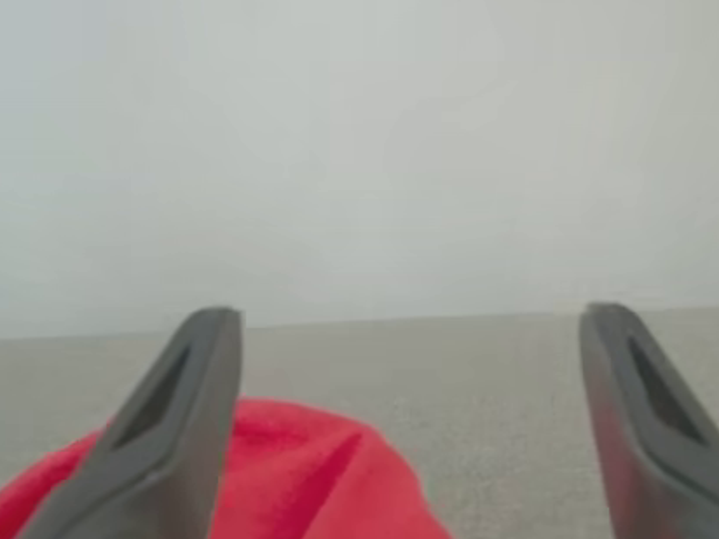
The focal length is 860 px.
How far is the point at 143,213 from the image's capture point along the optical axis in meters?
0.63

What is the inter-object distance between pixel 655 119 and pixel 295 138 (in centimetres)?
24.3

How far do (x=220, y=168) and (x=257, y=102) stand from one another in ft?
0.18

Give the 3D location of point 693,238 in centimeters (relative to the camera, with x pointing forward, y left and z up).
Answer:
(58.2, -23.4, 2.2)

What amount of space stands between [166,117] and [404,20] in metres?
0.18

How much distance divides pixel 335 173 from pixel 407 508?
0.40 metres

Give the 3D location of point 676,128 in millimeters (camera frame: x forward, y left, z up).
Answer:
(554, -212, 94)

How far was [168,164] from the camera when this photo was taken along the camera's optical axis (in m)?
0.61

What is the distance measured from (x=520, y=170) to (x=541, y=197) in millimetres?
25

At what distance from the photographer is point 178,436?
9.0 cm

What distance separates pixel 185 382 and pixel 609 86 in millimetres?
506

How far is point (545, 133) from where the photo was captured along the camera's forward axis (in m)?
0.57

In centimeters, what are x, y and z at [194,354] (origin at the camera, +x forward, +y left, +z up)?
(10.1, 1.9, -1.0)

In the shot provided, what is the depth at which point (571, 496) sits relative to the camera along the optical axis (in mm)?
307

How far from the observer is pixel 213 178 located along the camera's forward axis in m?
0.61

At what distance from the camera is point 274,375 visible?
16.43 inches

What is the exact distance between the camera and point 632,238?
1.928 ft

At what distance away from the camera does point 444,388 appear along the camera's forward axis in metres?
0.39
